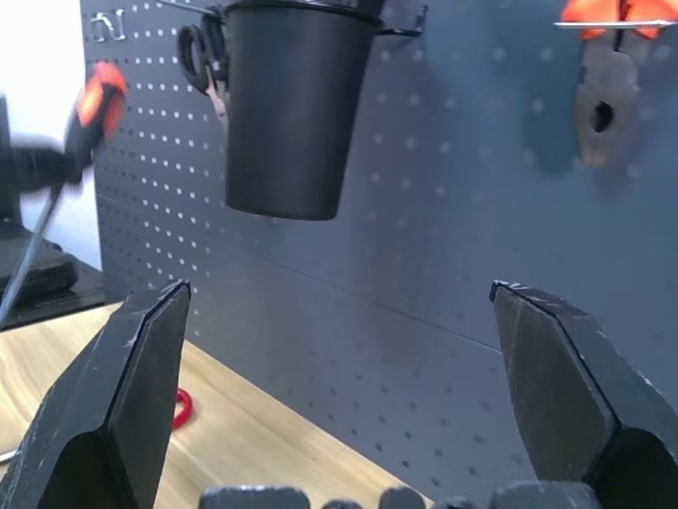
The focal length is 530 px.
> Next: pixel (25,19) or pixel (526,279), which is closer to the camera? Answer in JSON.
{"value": "pixel (526,279)"}
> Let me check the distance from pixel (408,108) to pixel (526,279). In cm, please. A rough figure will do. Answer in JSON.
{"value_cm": 12}
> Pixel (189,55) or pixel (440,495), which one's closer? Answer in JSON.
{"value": "pixel (440,495)"}
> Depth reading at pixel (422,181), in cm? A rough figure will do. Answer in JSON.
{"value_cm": 32}
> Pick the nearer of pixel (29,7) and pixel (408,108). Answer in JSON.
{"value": "pixel (408,108)"}
